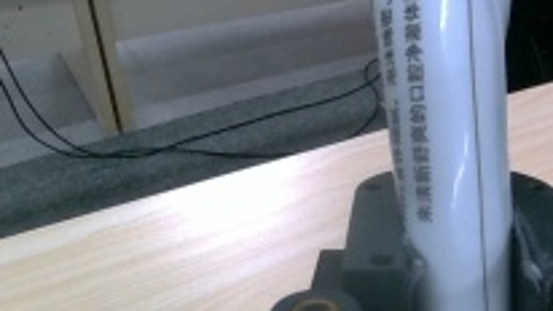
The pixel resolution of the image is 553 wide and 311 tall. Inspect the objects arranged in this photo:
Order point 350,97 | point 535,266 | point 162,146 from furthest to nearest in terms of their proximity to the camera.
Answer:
1. point 350,97
2. point 162,146
3. point 535,266

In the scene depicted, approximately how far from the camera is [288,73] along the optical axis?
182.1 cm

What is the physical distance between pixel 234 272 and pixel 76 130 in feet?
4.59

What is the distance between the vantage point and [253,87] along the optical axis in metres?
1.75

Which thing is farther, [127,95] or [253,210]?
[127,95]

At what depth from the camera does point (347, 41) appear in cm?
191.7

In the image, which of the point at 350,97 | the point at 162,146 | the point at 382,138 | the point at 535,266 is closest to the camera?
the point at 535,266

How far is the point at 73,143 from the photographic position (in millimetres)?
1576

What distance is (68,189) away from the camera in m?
1.44

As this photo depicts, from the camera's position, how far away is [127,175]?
1476 mm

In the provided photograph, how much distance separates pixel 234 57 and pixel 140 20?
0.40 m

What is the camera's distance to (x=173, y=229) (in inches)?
13.92

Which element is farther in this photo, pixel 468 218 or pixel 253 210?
pixel 253 210

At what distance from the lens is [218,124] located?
5.406 ft

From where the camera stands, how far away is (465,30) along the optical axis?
0.250 ft

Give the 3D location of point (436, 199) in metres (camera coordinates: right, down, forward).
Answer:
(0.023, 0.006, 0.080)

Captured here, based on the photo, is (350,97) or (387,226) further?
(350,97)

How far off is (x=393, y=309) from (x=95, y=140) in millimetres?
1583

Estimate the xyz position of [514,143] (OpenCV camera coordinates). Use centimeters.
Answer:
(17.7, -1.0, 41.4)

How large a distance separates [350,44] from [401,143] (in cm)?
188.1

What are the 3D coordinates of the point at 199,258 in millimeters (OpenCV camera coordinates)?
(-40, 57, 334)

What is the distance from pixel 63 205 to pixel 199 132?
1.257 ft

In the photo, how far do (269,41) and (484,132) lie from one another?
5.846 ft
